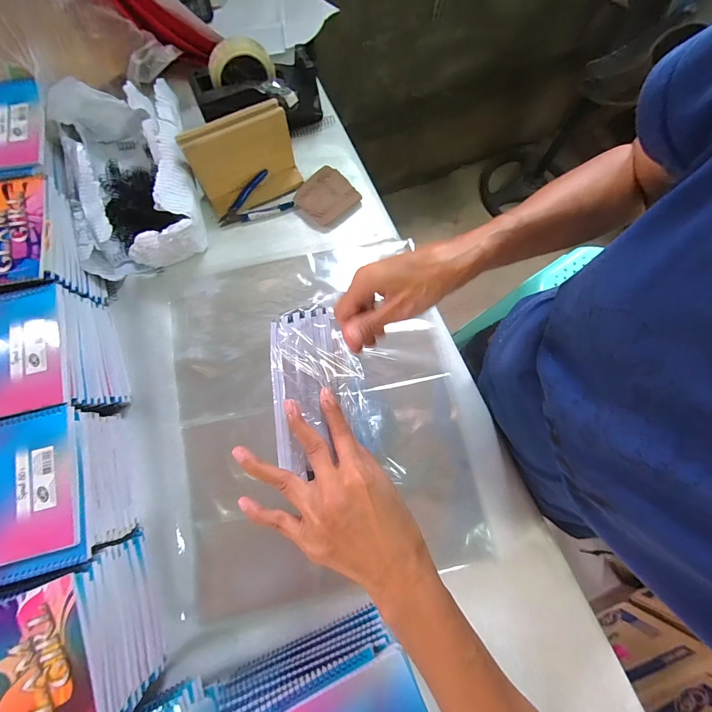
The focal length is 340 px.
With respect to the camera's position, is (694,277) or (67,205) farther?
(67,205)

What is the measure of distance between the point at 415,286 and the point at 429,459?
308 millimetres

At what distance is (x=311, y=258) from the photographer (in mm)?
560

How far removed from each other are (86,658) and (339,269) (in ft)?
1.81

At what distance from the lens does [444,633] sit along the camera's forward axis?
0.733ft

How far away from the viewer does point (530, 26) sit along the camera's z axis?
49.66 inches

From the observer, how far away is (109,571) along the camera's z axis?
0.38 meters

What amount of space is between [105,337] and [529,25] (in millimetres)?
1752

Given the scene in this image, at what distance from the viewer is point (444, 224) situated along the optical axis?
1508mm

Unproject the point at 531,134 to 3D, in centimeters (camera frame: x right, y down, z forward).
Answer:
(83.0, -105.0, 159.9)

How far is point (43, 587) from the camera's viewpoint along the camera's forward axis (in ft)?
1.09

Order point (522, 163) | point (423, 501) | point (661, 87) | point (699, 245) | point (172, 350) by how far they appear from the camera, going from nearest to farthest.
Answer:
point (699, 245)
point (661, 87)
point (423, 501)
point (172, 350)
point (522, 163)

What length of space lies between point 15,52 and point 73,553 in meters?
0.69

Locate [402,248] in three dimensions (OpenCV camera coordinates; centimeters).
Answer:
(7.8, -18.0, 56.6)

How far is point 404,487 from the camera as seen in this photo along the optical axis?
46.3 cm

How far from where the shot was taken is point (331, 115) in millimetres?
625

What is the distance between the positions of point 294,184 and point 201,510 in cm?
55.1

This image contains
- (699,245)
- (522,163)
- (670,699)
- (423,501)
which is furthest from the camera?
(522,163)

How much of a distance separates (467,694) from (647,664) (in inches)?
39.82

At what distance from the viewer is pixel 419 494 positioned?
18.19 inches

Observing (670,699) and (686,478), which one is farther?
(670,699)

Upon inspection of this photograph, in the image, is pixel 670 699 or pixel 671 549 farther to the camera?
pixel 670 699

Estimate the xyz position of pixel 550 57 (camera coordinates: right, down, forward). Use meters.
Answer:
(0.790, -1.216, 1.372)
